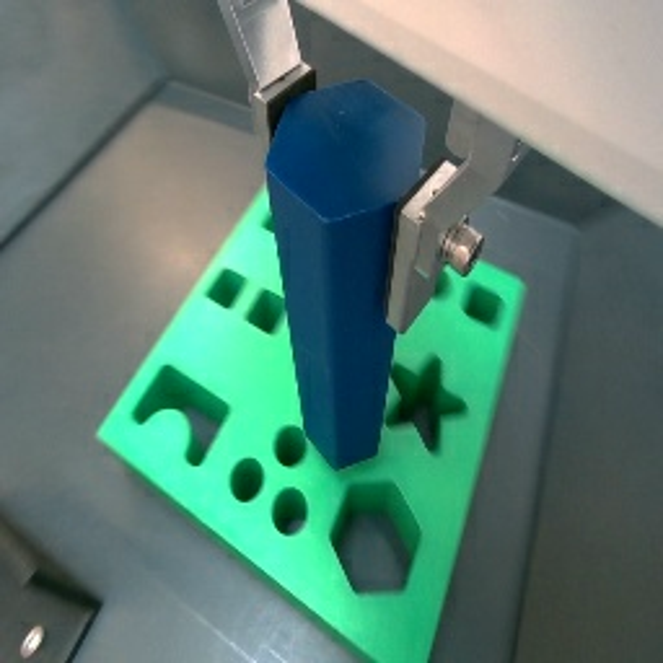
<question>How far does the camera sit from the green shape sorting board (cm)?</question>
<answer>31.4 cm.</answer>
